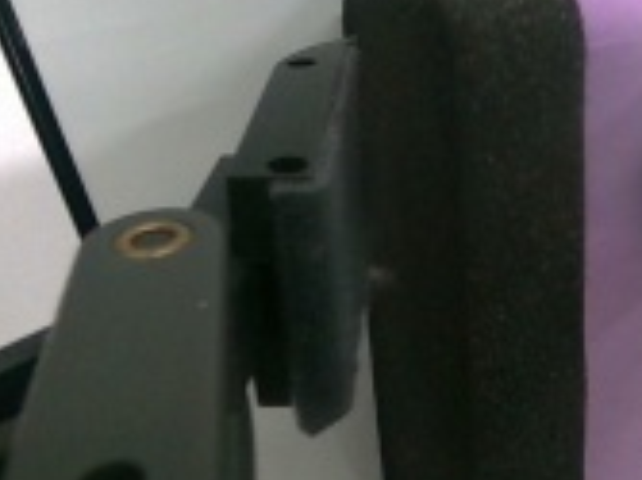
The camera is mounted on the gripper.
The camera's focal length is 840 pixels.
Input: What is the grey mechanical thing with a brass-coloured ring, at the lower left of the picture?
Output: Part of a robot gripper
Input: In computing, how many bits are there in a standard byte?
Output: Eight bits
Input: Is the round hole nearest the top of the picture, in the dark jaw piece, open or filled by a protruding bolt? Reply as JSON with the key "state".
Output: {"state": "open"}
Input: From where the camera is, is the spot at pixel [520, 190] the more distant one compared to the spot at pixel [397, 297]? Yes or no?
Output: No.
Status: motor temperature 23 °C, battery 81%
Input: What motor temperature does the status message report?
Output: 23 °C
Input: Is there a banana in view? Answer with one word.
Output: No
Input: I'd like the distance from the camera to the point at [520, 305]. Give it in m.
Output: 0.096 m.
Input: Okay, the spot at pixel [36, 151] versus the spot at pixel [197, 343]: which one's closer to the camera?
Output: The spot at pixel [197, 343].
